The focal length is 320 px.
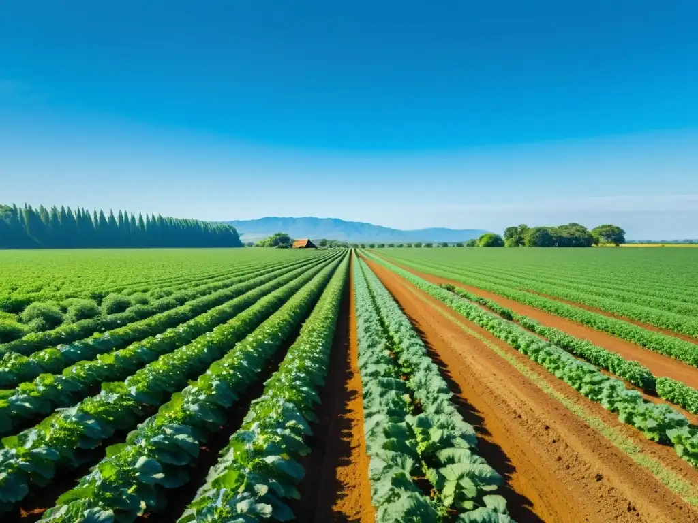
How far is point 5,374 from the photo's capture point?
333 inches

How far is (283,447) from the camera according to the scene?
5.91 meters

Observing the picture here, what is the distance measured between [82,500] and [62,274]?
37.6 metres

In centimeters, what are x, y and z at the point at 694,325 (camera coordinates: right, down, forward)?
(1794, 331, 1658)

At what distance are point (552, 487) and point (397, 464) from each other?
11.4 ft

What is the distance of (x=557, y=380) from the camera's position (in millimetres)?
11281

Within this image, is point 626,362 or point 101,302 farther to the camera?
point 101,302

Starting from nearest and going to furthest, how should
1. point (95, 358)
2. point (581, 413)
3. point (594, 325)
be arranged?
point (581, 413), point (95, 358), point (594, 325)

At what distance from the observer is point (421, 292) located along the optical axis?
31266 millimetres

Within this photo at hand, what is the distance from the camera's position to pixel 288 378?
8781mm

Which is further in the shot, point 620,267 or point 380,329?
point 620,267

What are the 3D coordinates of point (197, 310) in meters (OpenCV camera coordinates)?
(-8.92, 2.91, 18.77)

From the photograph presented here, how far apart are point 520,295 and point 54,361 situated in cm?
2814

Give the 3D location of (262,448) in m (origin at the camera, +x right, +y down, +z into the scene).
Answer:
(-1.47, 3.19, 5.44)

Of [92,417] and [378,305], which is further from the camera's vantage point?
[378,305]

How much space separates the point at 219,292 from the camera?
23.4 metres

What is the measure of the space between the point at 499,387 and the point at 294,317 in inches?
414

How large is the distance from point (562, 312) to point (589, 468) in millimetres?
16675

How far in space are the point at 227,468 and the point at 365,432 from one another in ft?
9.82

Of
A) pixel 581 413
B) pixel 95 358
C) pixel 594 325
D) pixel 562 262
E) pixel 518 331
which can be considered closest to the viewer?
pixel 581 413

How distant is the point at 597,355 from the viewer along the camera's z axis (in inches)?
500

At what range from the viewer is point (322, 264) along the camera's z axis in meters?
56.4

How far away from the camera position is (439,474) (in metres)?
5.78
